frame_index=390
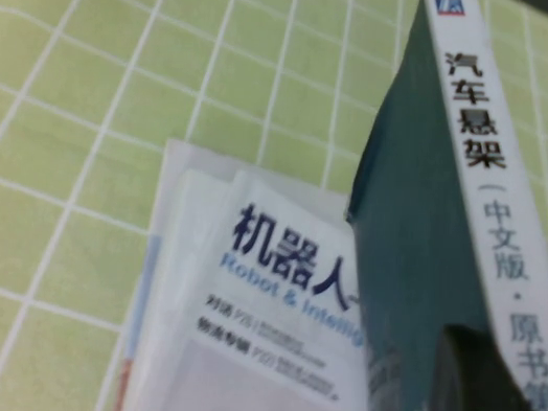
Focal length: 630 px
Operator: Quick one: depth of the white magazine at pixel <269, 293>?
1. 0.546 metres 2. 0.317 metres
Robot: 2
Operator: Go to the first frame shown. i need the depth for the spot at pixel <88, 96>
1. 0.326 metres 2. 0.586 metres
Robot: 1
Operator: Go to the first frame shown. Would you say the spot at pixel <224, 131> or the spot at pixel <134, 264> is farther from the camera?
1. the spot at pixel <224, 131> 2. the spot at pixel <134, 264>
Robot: 1
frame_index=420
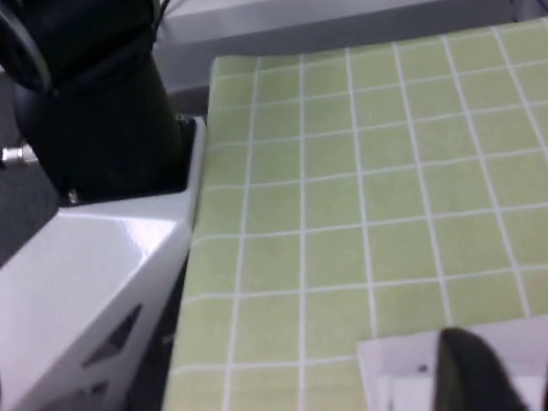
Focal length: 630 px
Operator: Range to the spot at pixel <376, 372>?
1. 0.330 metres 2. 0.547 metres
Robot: 1
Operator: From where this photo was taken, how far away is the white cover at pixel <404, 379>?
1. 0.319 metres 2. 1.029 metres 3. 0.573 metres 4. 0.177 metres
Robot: 1
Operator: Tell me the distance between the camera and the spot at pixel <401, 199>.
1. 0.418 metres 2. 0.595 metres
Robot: 1
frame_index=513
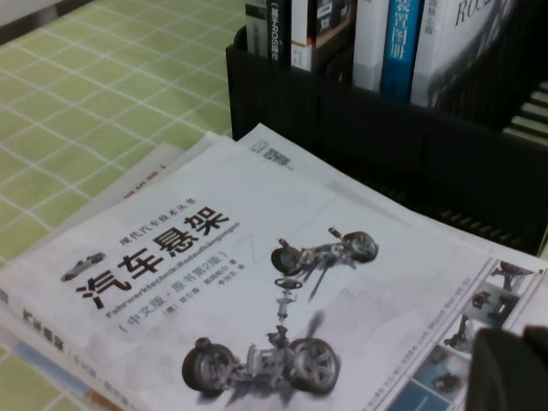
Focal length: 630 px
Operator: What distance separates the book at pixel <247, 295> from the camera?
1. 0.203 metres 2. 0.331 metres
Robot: 2
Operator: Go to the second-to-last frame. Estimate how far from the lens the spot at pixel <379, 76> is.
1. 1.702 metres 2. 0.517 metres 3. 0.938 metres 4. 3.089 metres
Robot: 2
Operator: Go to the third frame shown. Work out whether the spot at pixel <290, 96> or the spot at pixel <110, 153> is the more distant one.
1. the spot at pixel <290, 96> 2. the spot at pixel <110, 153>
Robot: 2
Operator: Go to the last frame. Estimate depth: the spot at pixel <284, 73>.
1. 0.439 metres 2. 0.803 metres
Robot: 1
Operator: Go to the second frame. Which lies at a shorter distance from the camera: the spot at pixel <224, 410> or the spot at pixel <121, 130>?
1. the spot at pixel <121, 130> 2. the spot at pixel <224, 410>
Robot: 2
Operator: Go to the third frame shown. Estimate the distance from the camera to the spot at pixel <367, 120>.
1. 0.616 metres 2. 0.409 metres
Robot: 2
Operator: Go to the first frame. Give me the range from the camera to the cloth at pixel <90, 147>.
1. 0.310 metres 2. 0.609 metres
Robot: 1
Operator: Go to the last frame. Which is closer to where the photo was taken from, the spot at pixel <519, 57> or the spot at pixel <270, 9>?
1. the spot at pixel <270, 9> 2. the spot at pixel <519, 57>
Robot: 1
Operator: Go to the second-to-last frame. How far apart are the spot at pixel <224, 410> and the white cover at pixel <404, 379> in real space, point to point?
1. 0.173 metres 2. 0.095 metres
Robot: 2
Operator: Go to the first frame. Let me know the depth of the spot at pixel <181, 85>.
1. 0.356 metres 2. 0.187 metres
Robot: 1
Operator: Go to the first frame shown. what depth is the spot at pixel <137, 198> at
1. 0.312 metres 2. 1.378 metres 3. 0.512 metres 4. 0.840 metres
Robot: 1
